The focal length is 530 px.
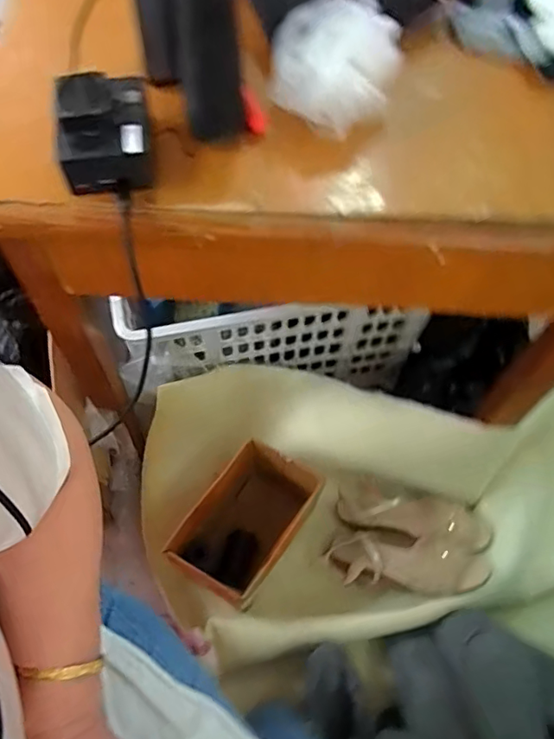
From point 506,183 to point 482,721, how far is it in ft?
2.070

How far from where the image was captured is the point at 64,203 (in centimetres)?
47.3

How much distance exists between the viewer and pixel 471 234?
18.90 inches

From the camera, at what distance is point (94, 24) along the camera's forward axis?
0.495 m

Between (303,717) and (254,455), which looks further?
(254,455)

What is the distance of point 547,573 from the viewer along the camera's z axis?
0.841 m

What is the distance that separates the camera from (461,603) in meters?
0.762

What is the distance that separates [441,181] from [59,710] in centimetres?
49.7

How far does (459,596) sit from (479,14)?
67.0 centimetres

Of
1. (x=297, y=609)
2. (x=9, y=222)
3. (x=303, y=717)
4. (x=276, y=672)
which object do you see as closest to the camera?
(x=9, y=222)

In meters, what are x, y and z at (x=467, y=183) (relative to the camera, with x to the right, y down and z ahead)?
(0.149, -0.131, 0.498)

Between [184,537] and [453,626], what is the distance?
426 mm

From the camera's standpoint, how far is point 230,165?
500 millimetres

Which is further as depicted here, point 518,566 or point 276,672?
point 518,566

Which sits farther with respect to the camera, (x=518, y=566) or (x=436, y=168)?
(x=518, y=566)

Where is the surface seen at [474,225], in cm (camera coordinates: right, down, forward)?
(15.2, -9.7, 47.7)

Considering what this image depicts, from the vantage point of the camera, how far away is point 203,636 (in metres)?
0.669

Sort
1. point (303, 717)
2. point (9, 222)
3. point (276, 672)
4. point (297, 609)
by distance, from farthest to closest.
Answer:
point (297, 609), point (276, 672), point (303, 717), point (9, 222)

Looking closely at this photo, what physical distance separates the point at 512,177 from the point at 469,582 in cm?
54.6

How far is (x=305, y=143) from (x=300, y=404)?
42.7cm

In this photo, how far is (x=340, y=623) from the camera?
73.1 centimetres

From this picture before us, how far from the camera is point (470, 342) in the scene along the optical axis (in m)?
0.973

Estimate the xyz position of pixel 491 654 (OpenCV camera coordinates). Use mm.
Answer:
(295, 393, 659)
